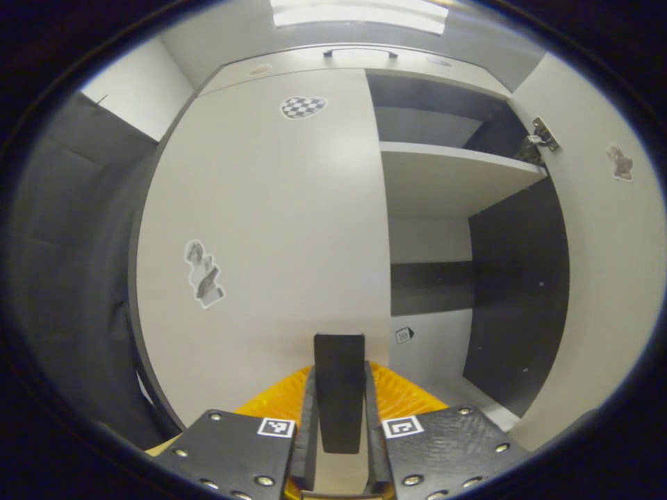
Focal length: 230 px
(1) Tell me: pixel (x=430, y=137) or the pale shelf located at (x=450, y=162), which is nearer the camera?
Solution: The pale shelf located at (x=450, y=162)
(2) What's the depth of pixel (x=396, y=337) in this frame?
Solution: 44.9 cm
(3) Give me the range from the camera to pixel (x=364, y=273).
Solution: 17.9 cm
